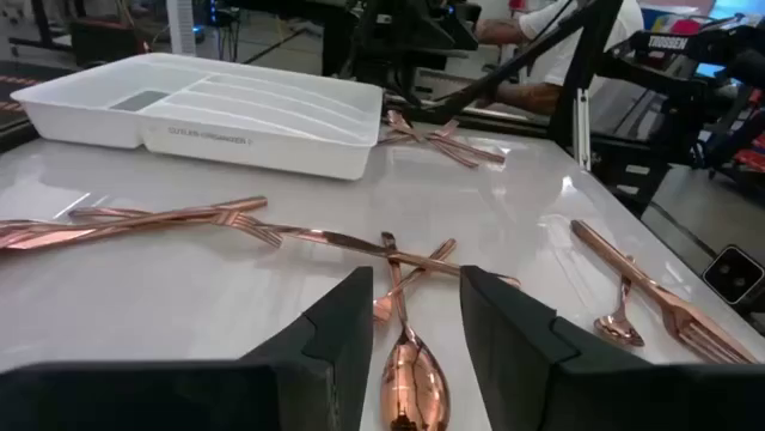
[request] Of the copper utensil at (695, 329) and the spoon at (614, 327), which do my fingertips lie closer to?
[reply] The spoon
